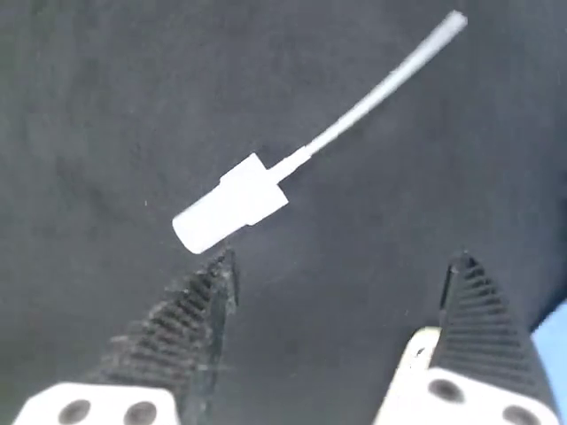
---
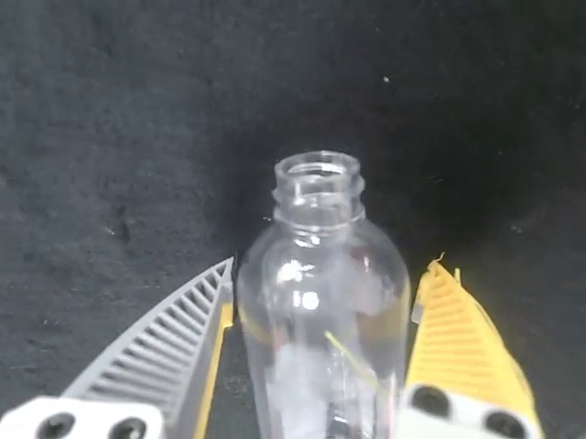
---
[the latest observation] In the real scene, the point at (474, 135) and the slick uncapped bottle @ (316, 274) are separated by 5.6 cm, point to point.
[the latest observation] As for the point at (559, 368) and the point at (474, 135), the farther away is the point at (559, 368).
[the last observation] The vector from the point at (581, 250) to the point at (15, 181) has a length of 16.5 cm.
